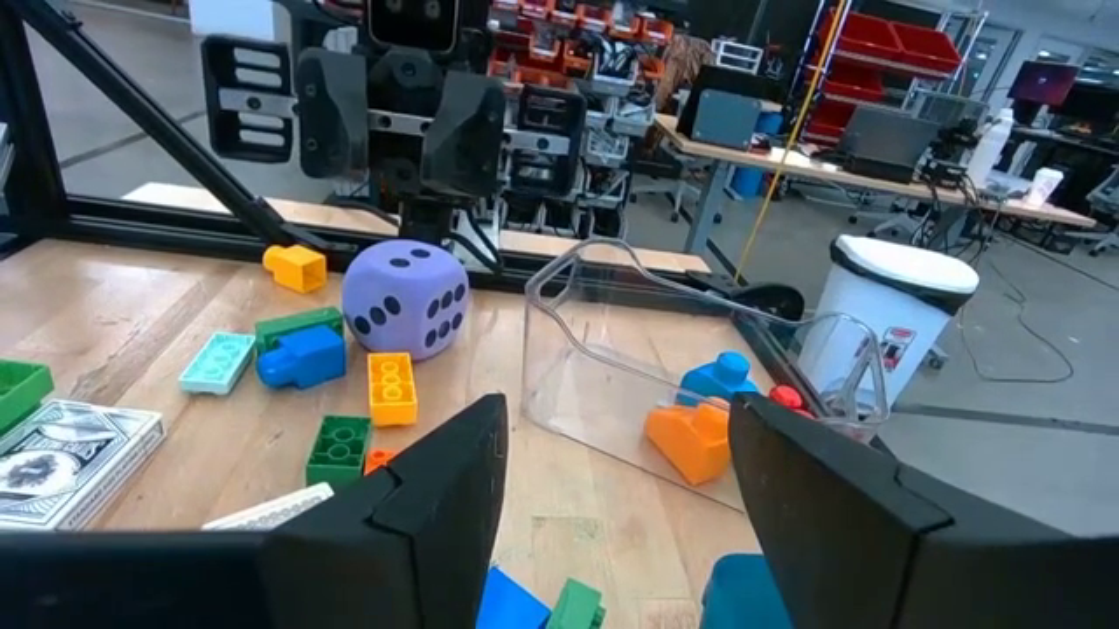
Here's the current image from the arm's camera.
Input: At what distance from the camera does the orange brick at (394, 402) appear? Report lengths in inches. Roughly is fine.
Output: The depth at the orange brick at (394, 402) is 16 inches.
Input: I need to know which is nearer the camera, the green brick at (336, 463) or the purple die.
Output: In this photo, of the green brick at (336, 463) and the purple die, the one closer to the camera is the green brick.
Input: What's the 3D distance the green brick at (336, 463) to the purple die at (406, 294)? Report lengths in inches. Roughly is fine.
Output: Taking depth into account, the green brick at (336, 463) and the purple die at (406, 294) are 6 inches apart.
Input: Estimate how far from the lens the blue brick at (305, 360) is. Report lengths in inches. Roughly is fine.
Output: The blue brick at (305, 360) sits 16 inches from the camera.
